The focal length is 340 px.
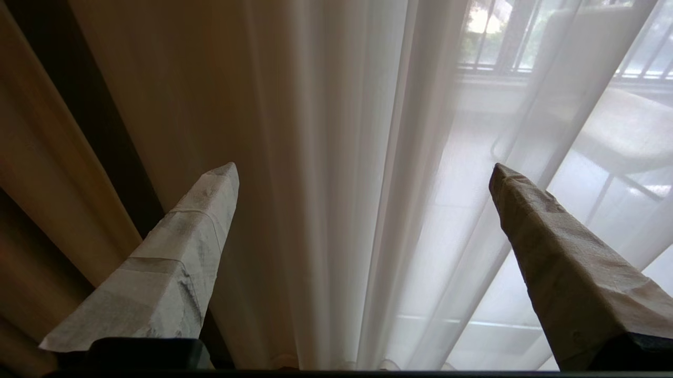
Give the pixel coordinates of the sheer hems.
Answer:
(294, 361)

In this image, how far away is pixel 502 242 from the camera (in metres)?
0.532

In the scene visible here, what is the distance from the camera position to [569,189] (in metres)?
0.476

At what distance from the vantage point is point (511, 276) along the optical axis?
58.8 centimetres

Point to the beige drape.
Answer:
(37,173)
